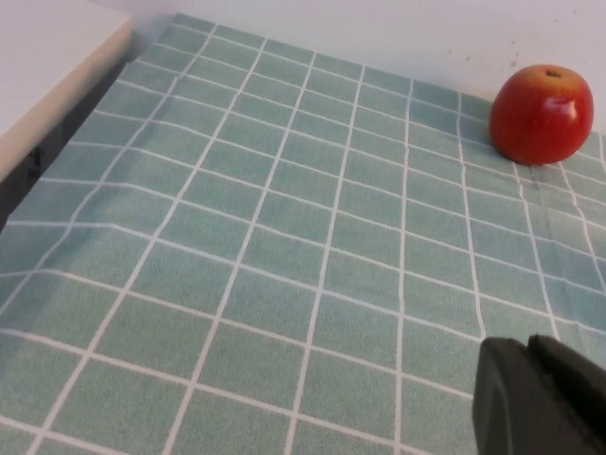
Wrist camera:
Need to know how much deeper the surface at 224,57 is than the surface at 549,228. Answer in a sentence.
Measured from the camera, the surface at 224,57 sits behind the surface at 549,228 by 3.0 in.

From where the camera sits, does the surface at 88,394 lie nearer than the surface at 380,105?
Yes

which one closer to camera, the surface at 506,416 or the surface at 333,352? Answer in a sentence.
In the comparison between the surface at 506,416 and the surface at 333,352, the closer to the camera is the surface at 506,416.

